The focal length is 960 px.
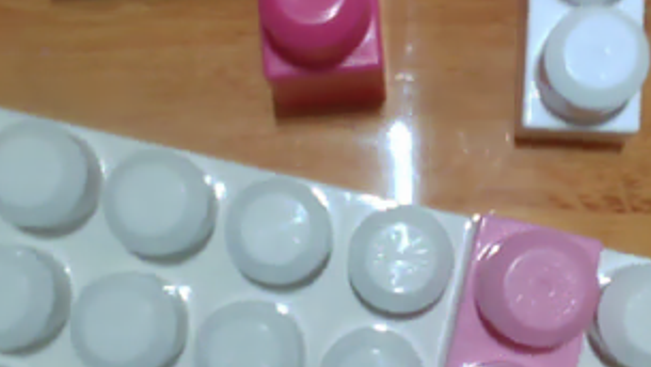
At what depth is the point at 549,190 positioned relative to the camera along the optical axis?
10.77 inches

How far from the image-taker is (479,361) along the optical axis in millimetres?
228

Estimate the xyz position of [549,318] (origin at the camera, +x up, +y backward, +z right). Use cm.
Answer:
(-3.0, -21.0, 4.9)

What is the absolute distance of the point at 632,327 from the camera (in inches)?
8.83

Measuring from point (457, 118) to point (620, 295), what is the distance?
7.6 centimetres

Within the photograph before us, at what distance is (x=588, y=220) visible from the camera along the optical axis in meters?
0.272

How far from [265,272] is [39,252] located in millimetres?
58

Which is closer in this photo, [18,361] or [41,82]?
[18,361]

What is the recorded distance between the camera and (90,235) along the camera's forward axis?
25.2 centimetres

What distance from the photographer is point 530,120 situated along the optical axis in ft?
0.849

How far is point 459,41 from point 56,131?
0.380ft

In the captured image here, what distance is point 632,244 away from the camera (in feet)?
0.887

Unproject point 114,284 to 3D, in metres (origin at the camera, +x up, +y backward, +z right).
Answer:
(-0.025, -0.241, -0.052)

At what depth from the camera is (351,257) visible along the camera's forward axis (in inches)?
9.51

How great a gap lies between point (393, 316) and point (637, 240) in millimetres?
77

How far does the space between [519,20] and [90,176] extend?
0.424 ft

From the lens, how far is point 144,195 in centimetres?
24.1

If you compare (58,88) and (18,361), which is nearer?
(18,361)

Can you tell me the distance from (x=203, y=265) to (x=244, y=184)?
24mm

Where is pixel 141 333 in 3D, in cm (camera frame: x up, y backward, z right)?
(-3.7, -24.1, -4.5)

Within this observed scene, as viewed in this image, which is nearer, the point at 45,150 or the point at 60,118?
the point at 45,150
